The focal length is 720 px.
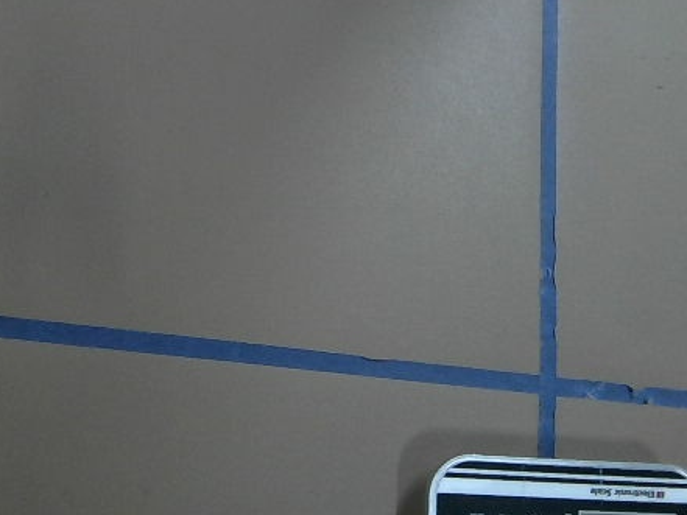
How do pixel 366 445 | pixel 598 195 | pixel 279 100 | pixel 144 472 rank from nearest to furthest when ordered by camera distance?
pixel 144 472
pixel 366 445
pixel 279 100
pixel 598 195

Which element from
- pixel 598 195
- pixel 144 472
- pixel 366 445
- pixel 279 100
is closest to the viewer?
pixel 144 472

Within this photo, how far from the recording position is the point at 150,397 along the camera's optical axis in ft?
1.123

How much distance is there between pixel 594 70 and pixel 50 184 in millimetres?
313

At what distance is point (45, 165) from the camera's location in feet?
1.151

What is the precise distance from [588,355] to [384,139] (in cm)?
16.2

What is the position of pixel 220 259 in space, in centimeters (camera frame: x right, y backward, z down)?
(-6.1, -36.1, 0.1)

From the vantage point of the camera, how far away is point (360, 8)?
40.5cm

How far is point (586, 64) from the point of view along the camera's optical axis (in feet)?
1.414

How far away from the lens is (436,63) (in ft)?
1.342

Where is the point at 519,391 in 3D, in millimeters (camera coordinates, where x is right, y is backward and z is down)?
(93, -384, 70)

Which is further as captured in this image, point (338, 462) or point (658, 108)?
point (658, 108)

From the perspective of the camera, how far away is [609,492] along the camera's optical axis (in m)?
0.363

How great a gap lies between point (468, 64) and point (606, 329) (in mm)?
168

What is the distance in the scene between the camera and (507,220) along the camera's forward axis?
0.401 meters

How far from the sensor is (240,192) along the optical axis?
1.214ft

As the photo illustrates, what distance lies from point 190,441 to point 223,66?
0.629 feet

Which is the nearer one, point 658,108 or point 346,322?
point 346,322

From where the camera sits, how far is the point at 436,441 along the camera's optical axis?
14.54 inches

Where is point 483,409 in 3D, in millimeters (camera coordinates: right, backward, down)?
(72, -378, 79)

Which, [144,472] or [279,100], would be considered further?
[279,100]

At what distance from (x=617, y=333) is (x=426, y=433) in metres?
0.124

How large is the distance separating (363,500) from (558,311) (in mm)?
145
